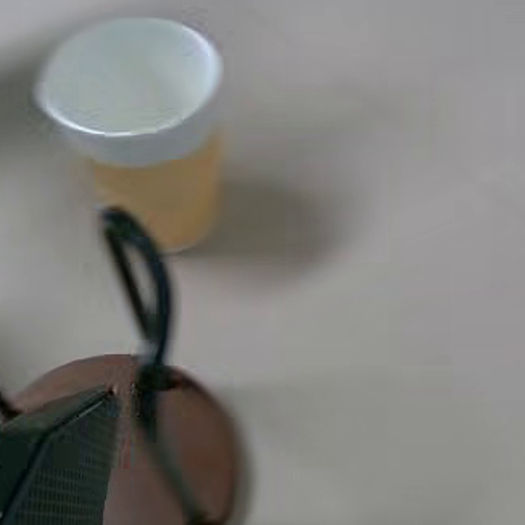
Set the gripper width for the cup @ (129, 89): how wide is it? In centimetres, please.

6.2 centimetres.

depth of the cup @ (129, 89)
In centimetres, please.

28.0 centimetres.

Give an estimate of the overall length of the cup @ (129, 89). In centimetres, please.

9.5 centimetres.

